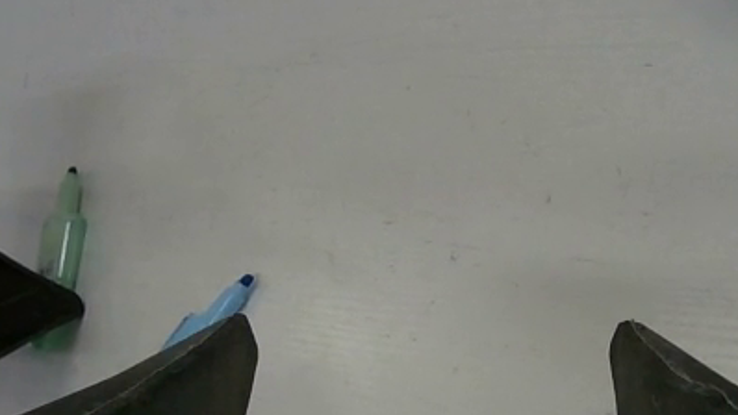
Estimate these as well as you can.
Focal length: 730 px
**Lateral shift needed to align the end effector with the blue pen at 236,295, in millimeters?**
104 millimeters left

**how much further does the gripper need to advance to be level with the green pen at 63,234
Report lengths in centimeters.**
19.2 centimeters

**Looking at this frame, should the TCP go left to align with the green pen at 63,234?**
Yes

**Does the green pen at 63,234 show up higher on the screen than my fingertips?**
Yes

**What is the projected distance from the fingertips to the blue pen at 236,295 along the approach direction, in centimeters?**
12.5 centimeters

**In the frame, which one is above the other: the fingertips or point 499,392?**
The fingertips

